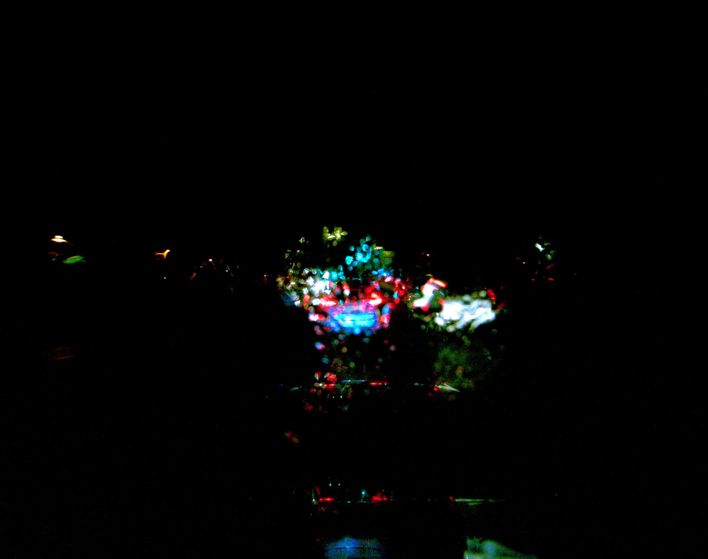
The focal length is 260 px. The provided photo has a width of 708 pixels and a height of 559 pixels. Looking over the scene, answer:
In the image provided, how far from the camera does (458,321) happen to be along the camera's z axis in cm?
690

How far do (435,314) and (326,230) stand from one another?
11.8 meters

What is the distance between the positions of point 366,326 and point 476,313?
2.97 metres

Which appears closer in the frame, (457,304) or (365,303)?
(365,303)

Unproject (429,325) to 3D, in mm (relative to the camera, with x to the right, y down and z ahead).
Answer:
(1946, 1294, 7289)

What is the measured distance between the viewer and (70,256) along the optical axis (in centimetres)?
1001

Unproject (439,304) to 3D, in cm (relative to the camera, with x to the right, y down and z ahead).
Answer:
(212, 68, 695)

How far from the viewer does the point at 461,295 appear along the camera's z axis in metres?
6.92

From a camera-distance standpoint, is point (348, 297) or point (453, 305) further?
point (453, 305)

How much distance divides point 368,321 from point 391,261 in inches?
1490

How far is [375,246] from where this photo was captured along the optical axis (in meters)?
43.4

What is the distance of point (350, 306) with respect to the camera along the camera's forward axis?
6239mm

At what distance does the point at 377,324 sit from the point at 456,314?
2.23 metres

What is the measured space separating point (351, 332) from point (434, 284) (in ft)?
8.51

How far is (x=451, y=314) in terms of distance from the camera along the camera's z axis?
22.6 feet

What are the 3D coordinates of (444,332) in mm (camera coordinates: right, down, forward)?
(2234, 1427, 6967)

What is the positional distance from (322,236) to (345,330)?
11911 mm

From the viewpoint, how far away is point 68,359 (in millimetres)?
5445

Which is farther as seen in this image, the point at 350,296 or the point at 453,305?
the point at 453,305

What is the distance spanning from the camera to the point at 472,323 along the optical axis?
685 centimetres

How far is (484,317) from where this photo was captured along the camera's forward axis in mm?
6939
